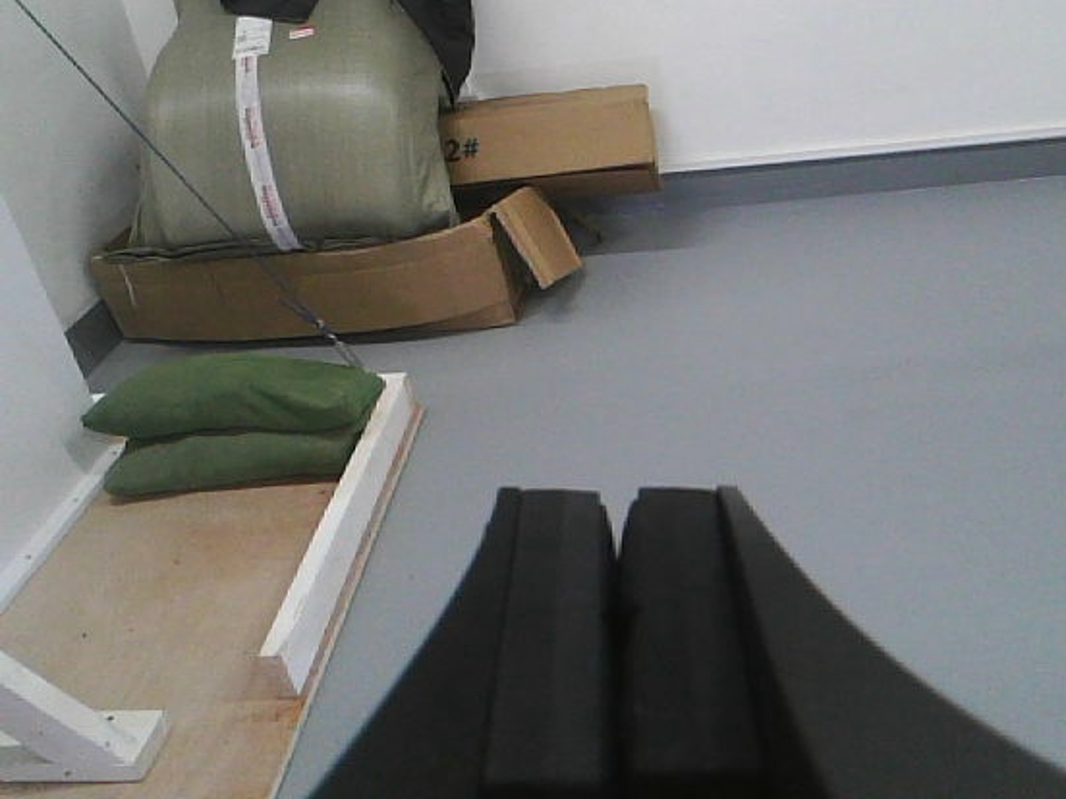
the green sack at x=238, y=388 depth estimate: 1.6 meters
the green sack at x=238, y=388 real-world length: 0.5 meters
